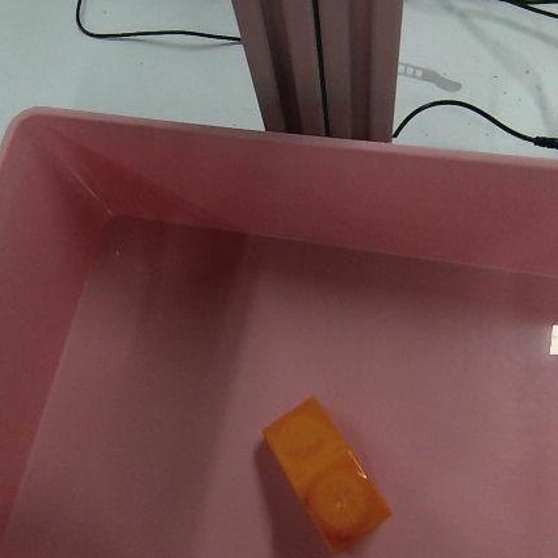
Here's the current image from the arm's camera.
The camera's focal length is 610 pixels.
Prompt: In a 1x2 grid whose cells are indexed by increasing x, which cell contains the pink box seen at <163, 282>, column 0 or column 1?
Response: column 0

Prompt: If you push the pink box seen at <163, 282> toward the centre of the photo, on which side of it are you, right or left?
Response: left

